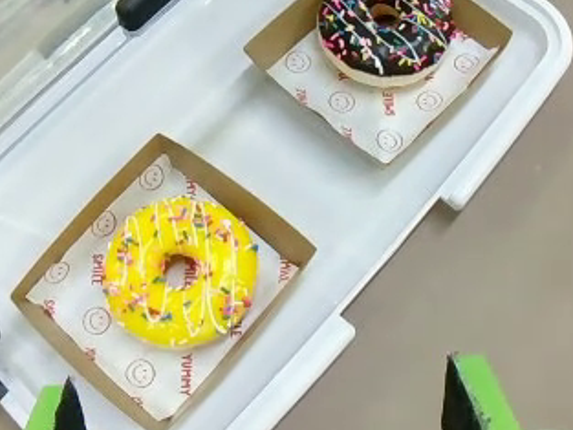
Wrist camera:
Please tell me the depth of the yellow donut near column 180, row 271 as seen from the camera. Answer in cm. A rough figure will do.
The distance from the camera to the yellow donut near column 180, row 271 is 41 centimeters.
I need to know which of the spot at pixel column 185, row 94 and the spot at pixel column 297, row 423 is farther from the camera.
Of the spot at pixel column 185, row 94 and the spot at pixel column 297, row 423, the one with the larger depth is the spot at pixel column 185, row 94.
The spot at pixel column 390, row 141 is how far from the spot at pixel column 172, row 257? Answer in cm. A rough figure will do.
distance from the spot at pixel column 172, row 257 to the spot at pixel column 390, row 141 is roughly 16 centimeters
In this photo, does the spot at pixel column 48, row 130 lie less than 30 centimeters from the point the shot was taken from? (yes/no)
No.
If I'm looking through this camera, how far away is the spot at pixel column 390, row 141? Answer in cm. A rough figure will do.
The range from the camera to the spot at pixel column 390, row 141 is 42 centimeters.
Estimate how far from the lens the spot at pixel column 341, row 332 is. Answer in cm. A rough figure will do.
The camera is separated from the spot at pixel column 341, row 332 by 38 centimeters.
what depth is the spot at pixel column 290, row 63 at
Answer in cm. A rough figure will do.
The distance from the camera to the spot at pixel column 290, row 63 is 44 centimeters.
